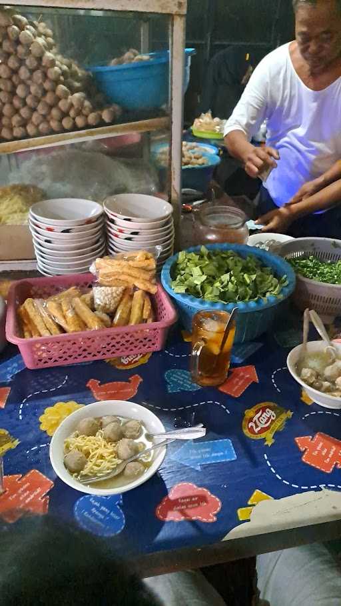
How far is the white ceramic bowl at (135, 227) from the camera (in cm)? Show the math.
Opposite edges: (106, 228), (173, 227)
Real span parallel to the image plane ≈ 22.3 cm
Span in pixels = √((173 - 106)² + (228 - 227)²) = 67 px
Focal length ≈ 420 px
Depth = focal length · real span / span in pixels = 420 · 22.3 / 67 = 139.8 cm
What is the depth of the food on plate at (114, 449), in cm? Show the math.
Opposite edges: (63, 449), (152, 449)
Real span parallel to the image plane ≈ 18.3 cm
Span in pixels = 152 - 63 = 89 px
Depth = focal length · real span / span in pixels = 420 · 18.3 / 89 = 86.4 cm
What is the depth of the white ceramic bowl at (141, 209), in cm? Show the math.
Opposite edges: (103, 205), (172, 210)
Real span parallel to the image plane ≈ 25.0 cm
Span in pixels = √((172 - 103)² + (210 - 205)²) = 69 px
Depth = focal length · real span / span in pixels = 420 · 25.0 / 69 = 152.2 cm
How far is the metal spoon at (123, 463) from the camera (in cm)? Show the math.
Opposite edges: (80, 482), (173, 439)
Real span parallel to the image plane ≈ 20.5 cm
Span in pixels = √((173 - 80)² + (482 - 439)²) = 102 px
Depth = focal length · real span / span in pixels = 420 · 20.5 / 102 = 84.4 cm
